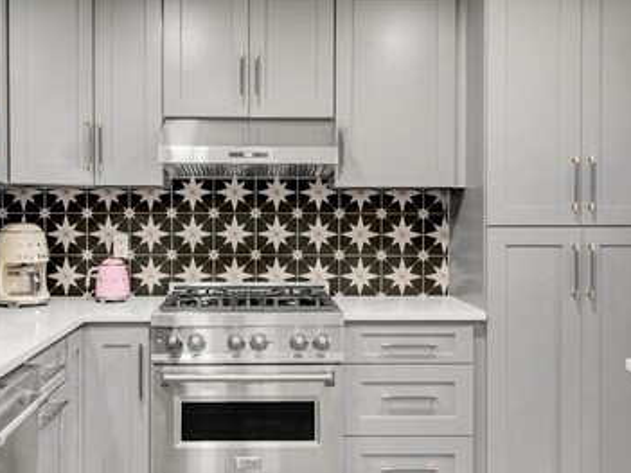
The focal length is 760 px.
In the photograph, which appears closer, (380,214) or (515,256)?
(515,256)

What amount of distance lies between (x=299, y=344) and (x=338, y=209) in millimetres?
892

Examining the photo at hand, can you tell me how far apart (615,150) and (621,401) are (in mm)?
1011

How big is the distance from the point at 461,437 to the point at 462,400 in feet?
0.50

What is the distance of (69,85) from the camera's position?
325 cm

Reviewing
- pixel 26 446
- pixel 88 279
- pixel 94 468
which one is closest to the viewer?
pixel 26 446

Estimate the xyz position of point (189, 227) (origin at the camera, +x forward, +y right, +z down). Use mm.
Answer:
(3677, -610, -43)

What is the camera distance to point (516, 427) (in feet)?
10.1

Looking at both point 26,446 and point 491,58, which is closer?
point 26,446

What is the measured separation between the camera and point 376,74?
3.35 m

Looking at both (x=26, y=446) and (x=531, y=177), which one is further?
(x=531, y=177)

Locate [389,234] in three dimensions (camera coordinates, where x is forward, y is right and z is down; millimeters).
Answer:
(3718, 357, -8)

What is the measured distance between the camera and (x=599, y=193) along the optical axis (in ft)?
10.1

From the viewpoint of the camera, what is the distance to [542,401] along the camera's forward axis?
10.1ft

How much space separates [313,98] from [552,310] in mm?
1344

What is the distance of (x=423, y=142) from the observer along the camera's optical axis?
3371mm

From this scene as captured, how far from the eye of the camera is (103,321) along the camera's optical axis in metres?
3.02

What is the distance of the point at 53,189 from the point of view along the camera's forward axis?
3625mm

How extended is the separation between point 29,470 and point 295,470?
115 cm

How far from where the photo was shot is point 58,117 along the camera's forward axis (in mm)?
3228

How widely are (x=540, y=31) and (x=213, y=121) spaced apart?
142 centimetres

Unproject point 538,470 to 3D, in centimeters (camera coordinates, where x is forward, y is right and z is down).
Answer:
(309, 90, 94)

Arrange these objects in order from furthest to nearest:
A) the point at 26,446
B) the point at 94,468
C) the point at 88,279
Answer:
the point at 88,279 > the point at 94,468 > the point at 26,446
